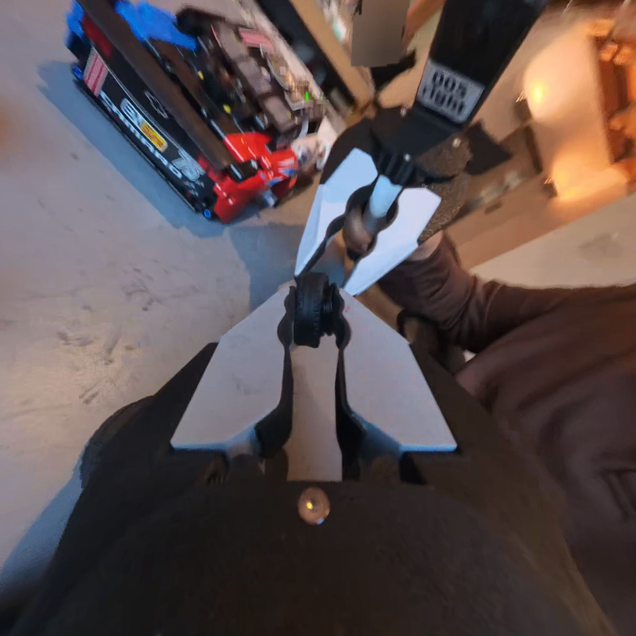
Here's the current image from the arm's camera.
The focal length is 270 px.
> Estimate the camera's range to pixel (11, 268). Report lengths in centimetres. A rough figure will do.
Looks like 10 cm.
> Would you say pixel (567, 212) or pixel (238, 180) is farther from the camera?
Pixel (567, 212), it's more distant.
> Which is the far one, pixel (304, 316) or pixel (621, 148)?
The farther one is pixel (621, 148).
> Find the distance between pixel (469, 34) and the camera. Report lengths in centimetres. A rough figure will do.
Its depth is about 14 cm.
